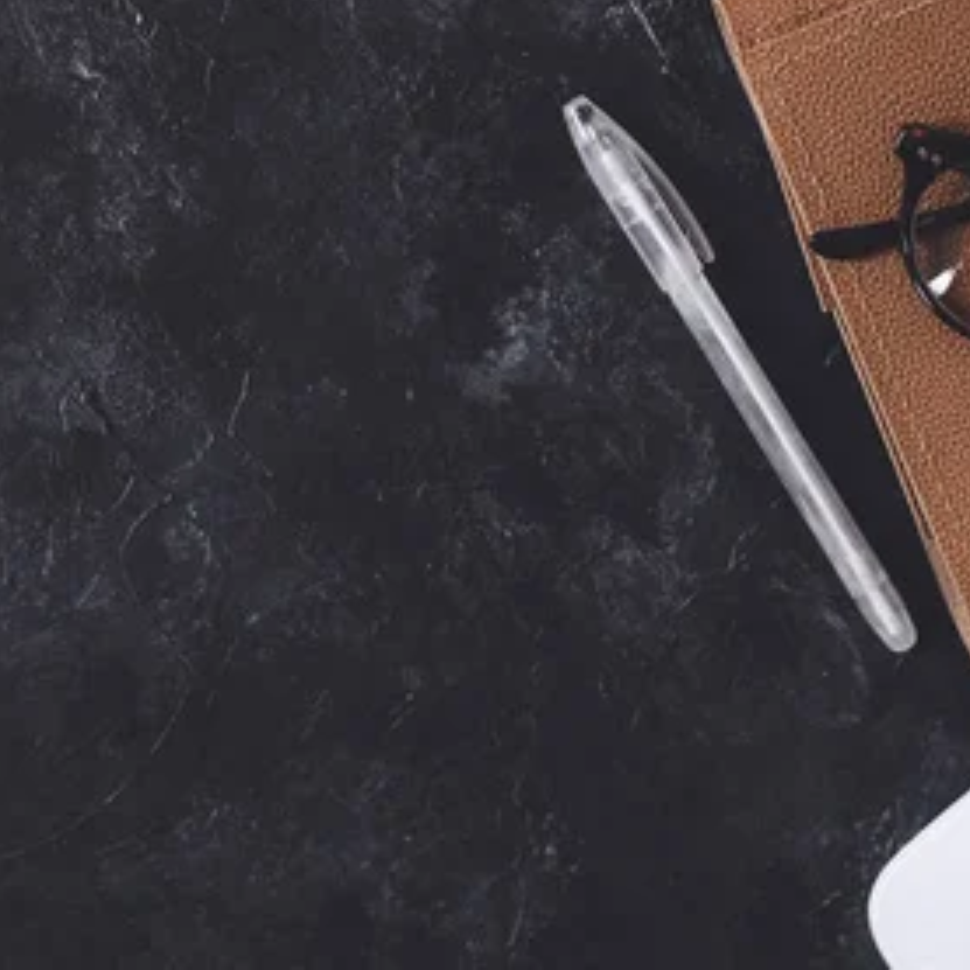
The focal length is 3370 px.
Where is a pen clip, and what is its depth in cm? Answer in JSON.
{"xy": [670, 197], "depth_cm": 76.8}
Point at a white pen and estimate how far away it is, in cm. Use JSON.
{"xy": [730, 351], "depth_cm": 76.8}
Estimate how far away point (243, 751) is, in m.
0.776
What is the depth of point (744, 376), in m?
0.769
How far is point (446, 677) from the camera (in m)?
0.776
